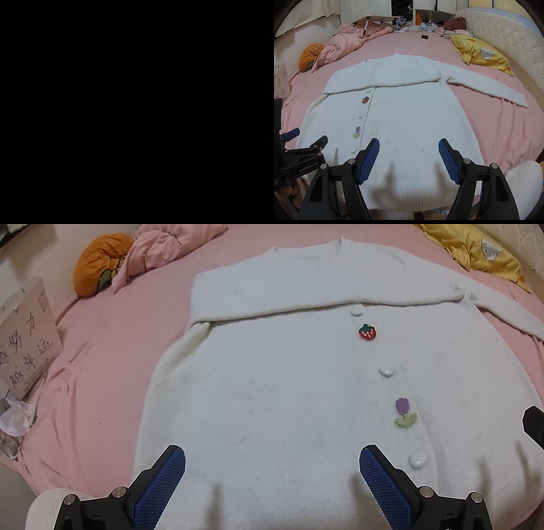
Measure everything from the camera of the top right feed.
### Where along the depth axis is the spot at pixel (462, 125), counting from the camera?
20.1 cm.

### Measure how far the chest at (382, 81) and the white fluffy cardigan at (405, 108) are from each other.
14.8 cm.

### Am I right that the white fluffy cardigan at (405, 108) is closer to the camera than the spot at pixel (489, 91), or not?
Yes.

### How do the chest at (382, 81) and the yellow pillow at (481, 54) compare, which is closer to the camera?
The chest.

